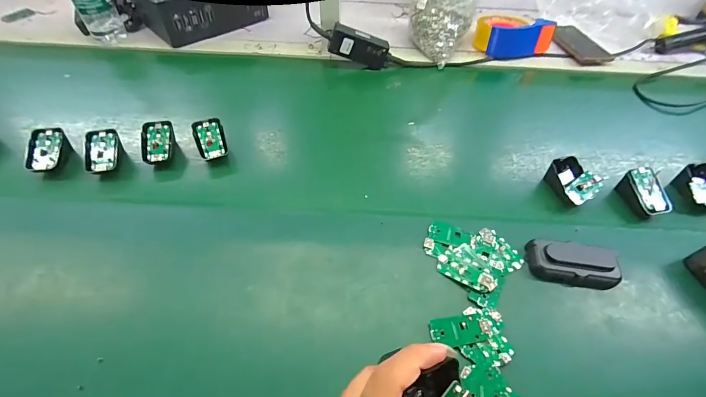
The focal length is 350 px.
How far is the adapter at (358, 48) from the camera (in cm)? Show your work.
Edge pixels: (330, 37), (388, 60)
True size ~ 12.3 cm
Size in pixels = sqrt((388 - 330)**2 + (60 - 37)**2) = 62 px
Depth = focal length * true size / size in pixels = 350 * 12.3 / 62 = 69.4 cm
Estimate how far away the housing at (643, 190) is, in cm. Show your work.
Edge pixels: (630, 169), (656, 215)
True size ~ 7.8 cm
Size in pixels = sqrt((656 - 630)**2 + (215 - 169)**2) = 53 px
Depth = focal length * true size / size in pixels = 350 * 7.8 / 53 = 51.5 cm
